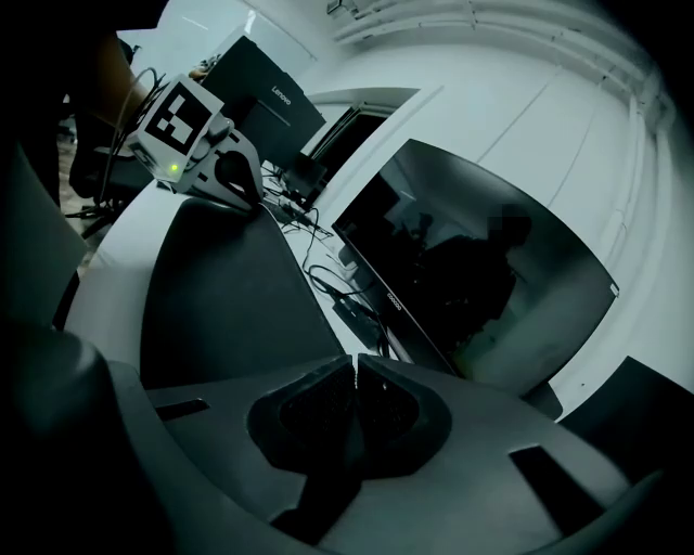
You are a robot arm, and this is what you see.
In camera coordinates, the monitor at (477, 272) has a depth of 255 millimetres.
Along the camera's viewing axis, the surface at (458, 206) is 290 millimetres out.
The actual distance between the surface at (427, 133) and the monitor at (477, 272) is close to 737 millimetres.
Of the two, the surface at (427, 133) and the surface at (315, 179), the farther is the surface at (315, 179).
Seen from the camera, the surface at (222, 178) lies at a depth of 172 millimetres.
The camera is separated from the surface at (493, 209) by 247 millimetres.
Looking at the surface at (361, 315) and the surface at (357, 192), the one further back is the surface at (357, 192).
